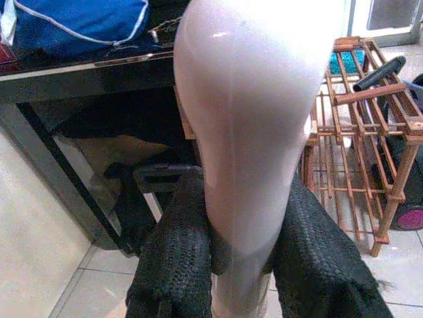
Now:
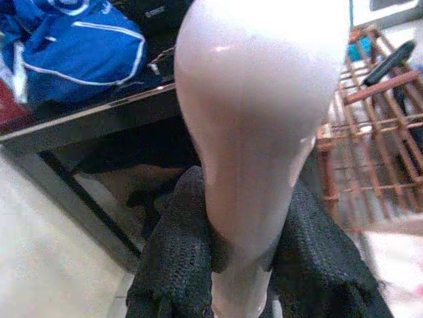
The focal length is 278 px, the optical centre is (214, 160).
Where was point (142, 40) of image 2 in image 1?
[145, 4]
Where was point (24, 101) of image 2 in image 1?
[11, 43]
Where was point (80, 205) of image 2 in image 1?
[54, 168]
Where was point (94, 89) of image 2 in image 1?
[88, 44]
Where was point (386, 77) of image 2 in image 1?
[375, 86]
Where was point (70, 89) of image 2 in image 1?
[63, 39]
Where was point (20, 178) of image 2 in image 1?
out of view
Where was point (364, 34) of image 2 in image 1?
[360, 44]
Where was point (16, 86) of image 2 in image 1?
[4, 26]
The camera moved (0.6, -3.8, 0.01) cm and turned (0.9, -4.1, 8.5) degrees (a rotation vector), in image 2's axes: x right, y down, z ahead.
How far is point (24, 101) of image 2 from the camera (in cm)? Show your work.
In image 1: (11, 43)
Lens distortion: small
Without the rotation = (11, 43) rotated by (-0.9, 4.1, -8.5) degrees = (27, 82)
Shift in y = 82 − 101 = -19 px
Pixels from centre = 82 − 160 = -78 px
Depth = (focal length × move down − pixels from centre × move ahead) / shift = (278 × (-3.8) − (-78) × 0.01) / (-19) = (-1056.4 − (-0.78)) / (-19) = -1055.62 / (-19) = 55.6 cm
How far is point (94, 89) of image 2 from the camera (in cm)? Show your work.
In image 1: (88, 44)
Lens distortion: small
Without the rotation = (88, 44) rotated by (-0.9, 4.1, -8.5) degrees = (97, 70)
Shift in y = 70 − 89 = -19 px
Pixels from centre = 70 − 160 = -90 px
Depth = (focal length × move down − pixels from centre × move ahead) / shift = (278 × (-3.8) − (-90) × 0.01) / (-19) = (-1056.4 − (-0.9)) / (-19) = -1055.5 / (-19) = 55.6 cm
